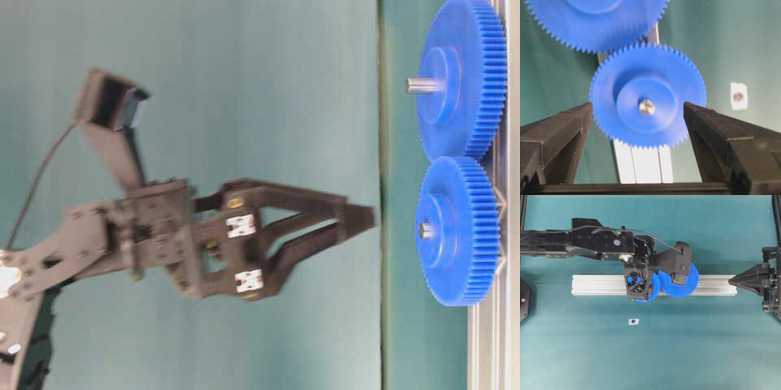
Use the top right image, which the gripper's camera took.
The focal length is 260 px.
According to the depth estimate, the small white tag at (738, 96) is 11.6 in from the camera.
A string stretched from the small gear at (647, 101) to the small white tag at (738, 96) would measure 5.2 in.
